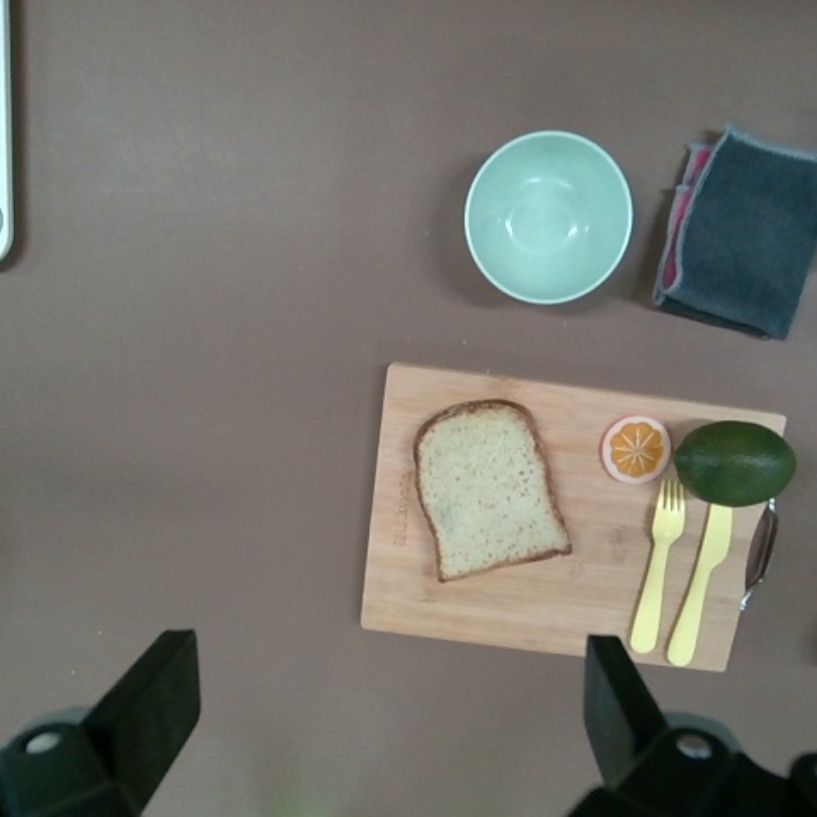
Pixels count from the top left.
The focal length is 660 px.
[request] What's the left-right and up-down distance between where the gripper is pointing and the pale green bowl at (548,213)? Answer in a sentence.
[reply] Adjust 9.8 cm to the right and 17.3 cm up.
[request] Sideways distance, fingertips to the orange slice at (635,446)? Tell me briefly.
[reply] Approximately 17.5 cm to the right.
[request] Is the gripper more to the left than the wooden cutting board at (542,605) is? Reply YES or NO.
[reply] YES.
